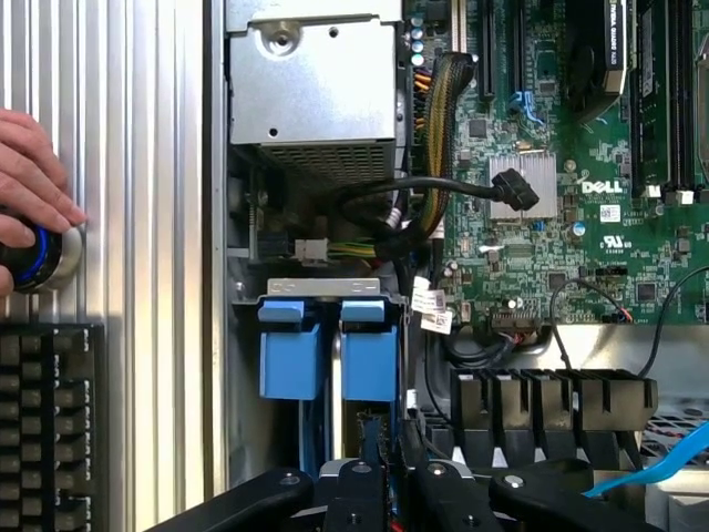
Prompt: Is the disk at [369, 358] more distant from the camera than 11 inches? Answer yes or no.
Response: no

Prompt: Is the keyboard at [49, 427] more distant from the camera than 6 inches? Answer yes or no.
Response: yes

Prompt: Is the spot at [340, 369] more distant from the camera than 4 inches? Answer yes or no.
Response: yes

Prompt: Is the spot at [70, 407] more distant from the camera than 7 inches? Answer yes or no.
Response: yes

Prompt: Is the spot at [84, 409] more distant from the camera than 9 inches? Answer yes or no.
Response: yes

